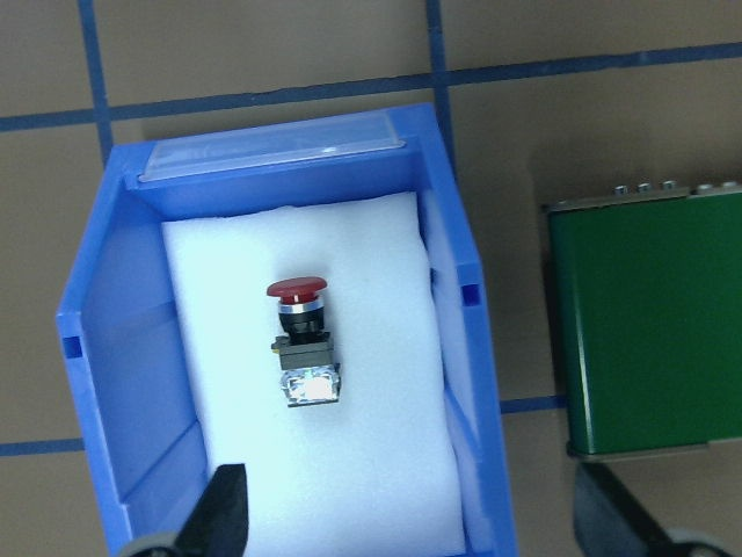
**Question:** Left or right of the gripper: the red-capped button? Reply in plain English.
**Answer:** Left, as far as I can tell.

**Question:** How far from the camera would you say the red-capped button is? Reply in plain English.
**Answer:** Depth: 32.4cm.

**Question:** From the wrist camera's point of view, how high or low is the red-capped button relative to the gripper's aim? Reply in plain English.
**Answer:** Around 3.3cm up, I think.

